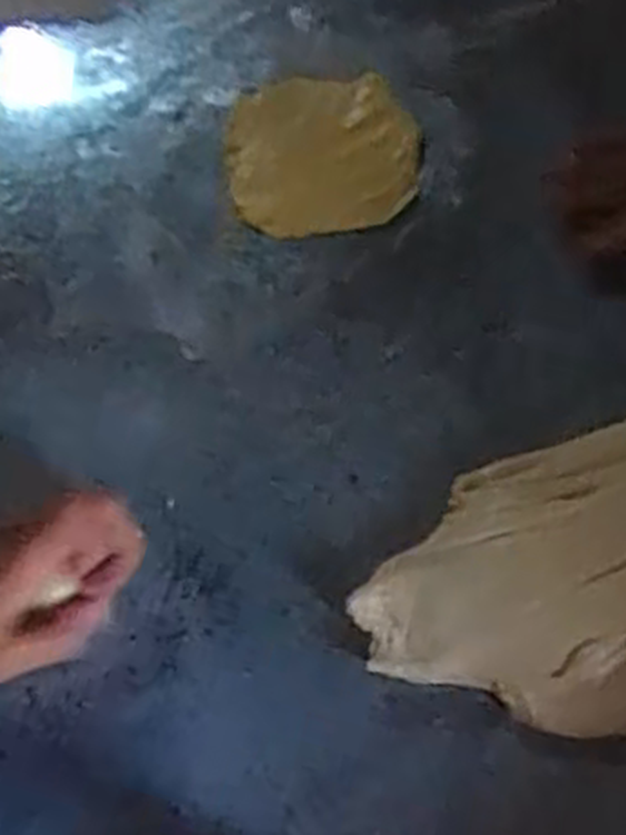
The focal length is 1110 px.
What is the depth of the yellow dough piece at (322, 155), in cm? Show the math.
Edges: (223, 154), (421, 154)
Physical size ~ 11.9 cm
Size in pixels = 421 - 223 = 198 px
Distance from the camera = focal length * physical size / size in pixels = 1110 * 11.9 / 198 = 66.7 cm
